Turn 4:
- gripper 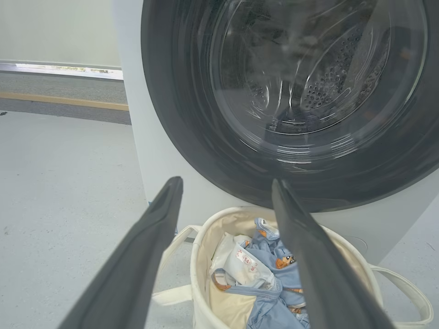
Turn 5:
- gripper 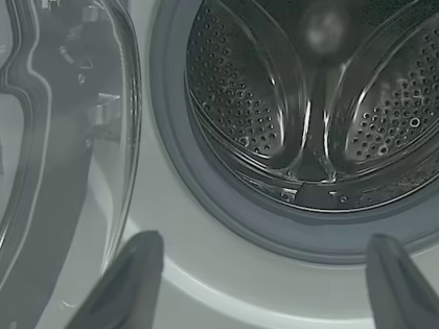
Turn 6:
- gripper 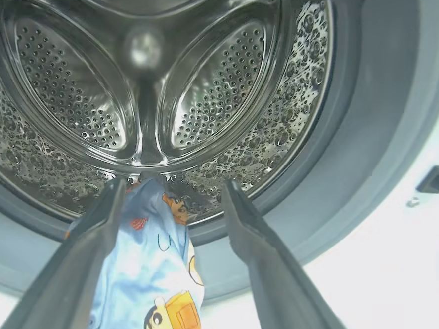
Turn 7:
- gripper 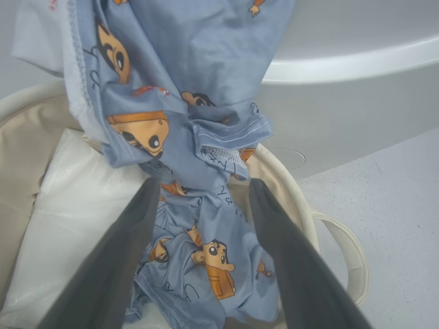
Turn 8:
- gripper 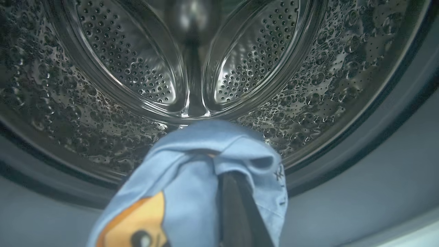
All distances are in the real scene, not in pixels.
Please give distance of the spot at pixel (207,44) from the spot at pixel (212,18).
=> 0.05 metres
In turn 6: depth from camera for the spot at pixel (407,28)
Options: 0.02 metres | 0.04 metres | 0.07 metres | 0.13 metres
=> 0.13 metres
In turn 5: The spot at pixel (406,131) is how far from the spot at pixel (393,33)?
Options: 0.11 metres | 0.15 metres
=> 0.15 metres
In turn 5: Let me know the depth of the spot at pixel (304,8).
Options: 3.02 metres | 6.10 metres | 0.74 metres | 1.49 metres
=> 0.74 metres
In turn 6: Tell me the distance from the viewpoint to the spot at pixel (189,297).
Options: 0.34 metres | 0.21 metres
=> 0.21 metres
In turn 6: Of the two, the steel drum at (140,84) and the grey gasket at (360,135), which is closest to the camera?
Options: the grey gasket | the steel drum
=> the grey gasket
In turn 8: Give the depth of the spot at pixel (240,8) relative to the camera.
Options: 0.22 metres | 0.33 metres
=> 0.33 metres
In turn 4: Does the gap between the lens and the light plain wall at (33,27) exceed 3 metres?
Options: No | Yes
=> No
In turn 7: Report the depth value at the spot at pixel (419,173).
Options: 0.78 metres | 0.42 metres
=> 0.78 metres
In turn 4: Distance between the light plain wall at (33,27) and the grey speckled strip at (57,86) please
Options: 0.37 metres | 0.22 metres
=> 0.37 metres
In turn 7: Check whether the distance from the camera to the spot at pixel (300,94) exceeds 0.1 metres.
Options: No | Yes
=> Yes
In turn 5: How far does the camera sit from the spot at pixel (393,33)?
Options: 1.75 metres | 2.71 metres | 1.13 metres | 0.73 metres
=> 0.73 metres
